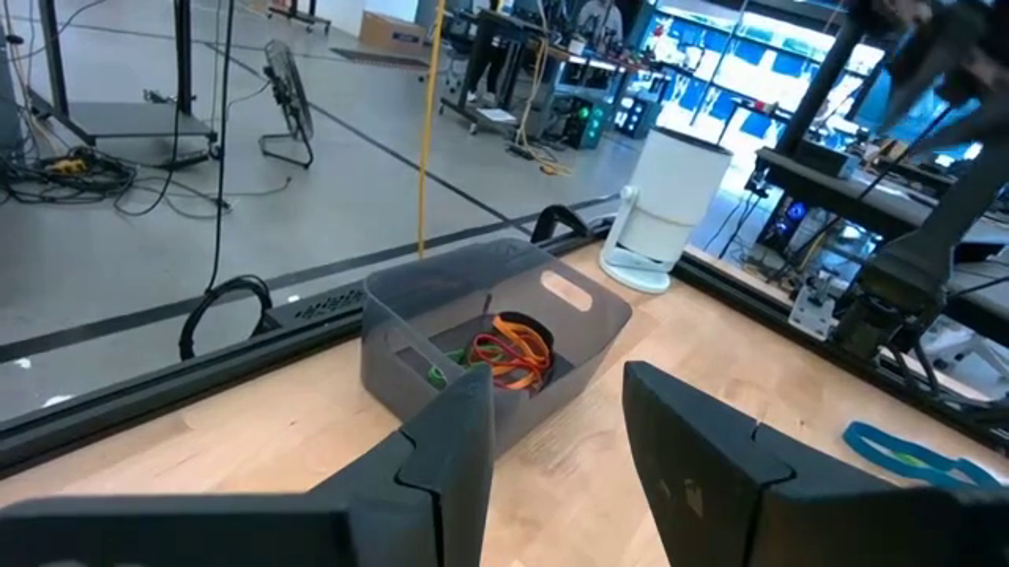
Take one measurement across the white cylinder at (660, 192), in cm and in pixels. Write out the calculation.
Physical span ~ 9.5 cm
Opposite edges: (631, 181), (704, 210)
Span in the image = sqrt((704 - 631)**2 + (210 - 181)**2) = 79 px
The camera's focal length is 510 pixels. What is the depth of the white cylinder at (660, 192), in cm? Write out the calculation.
Depth = focal length * physical span / span in the image = 510 * 9.5 / 79 = 61.3 cm
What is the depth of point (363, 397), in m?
0.364
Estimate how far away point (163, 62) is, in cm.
351.5
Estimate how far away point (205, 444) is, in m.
0.295
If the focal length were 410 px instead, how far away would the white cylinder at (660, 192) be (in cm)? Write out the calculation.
Depth = focal length * physical span / span in the image = 410 * 9.5 / 79 = 49.3 cm
